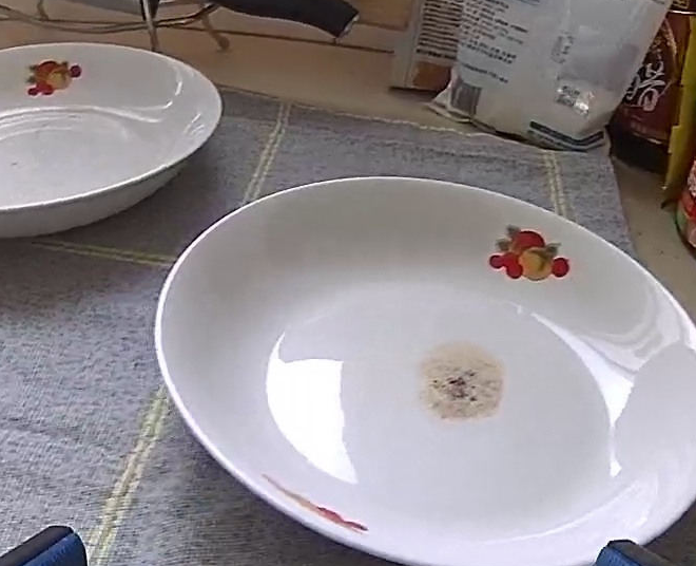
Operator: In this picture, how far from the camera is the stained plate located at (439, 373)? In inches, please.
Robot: Depth: 10.5 in.
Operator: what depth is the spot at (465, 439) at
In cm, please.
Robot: I'd estimate 24.2 cm.
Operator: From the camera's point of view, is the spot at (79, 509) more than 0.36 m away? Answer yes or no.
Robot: no
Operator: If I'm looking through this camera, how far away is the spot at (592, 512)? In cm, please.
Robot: Roughly 21.0 cm from the viewpoint.
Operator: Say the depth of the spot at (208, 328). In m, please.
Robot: It's roughly 0.248 m from the lens.
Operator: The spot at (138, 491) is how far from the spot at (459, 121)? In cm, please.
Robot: My estimate is 30.7 cm.
